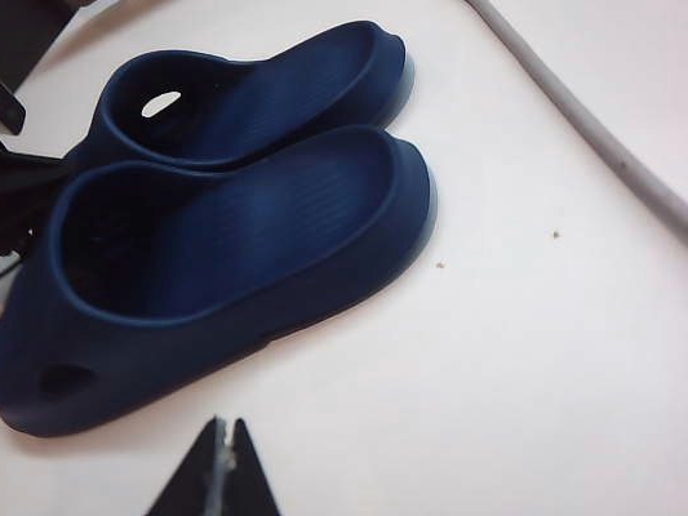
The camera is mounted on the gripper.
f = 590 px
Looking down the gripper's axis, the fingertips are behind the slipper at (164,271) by 7 in.
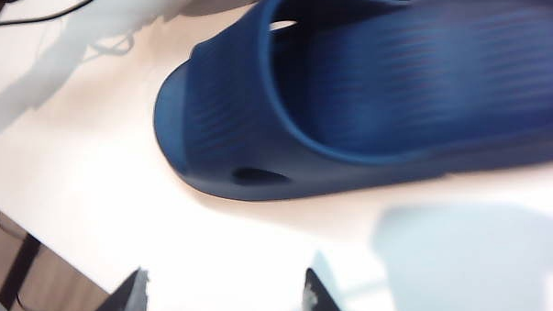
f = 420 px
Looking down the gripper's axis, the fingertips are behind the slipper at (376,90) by 5 in.
